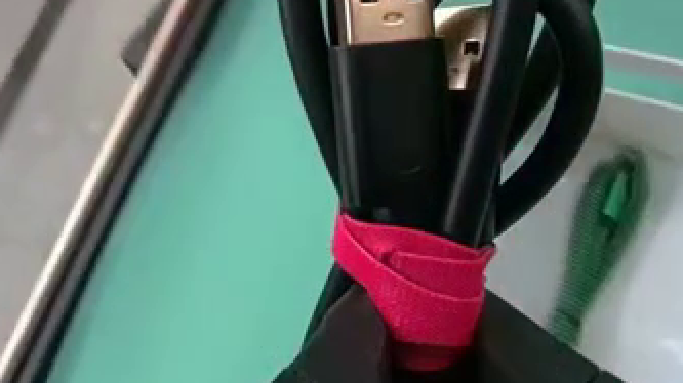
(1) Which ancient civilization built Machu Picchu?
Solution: The Inca
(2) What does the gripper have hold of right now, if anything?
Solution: It is holding a bundled black cable with a pinkish-red band around it.
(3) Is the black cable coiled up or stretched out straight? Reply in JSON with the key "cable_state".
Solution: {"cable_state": "coiled up"}
(4) Can you tell how far the spot at (519,248) is from the camera? Report lengths in inches. Leave out the unit.
Solution: 13.1
(5) Tell me which of the spot at (661,91) and the red strap at (411,298) is more distant from the lens.
Solution: spot at (661,91)
(6) Estimate the distance from the camera to the spot at (144,76). Report lengths in inches. Leave out the unit.
Solution: 16.5
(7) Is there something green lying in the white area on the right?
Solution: Yes, a green bundle is lying there.
